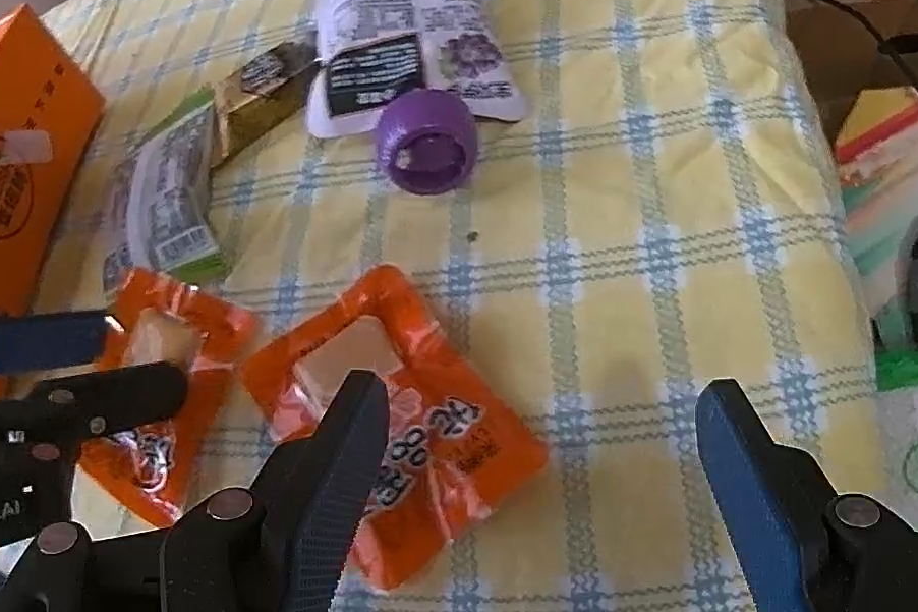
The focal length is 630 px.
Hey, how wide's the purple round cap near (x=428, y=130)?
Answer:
3.0 cm
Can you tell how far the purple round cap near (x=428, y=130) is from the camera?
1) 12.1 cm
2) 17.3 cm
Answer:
2) 17.3 cm
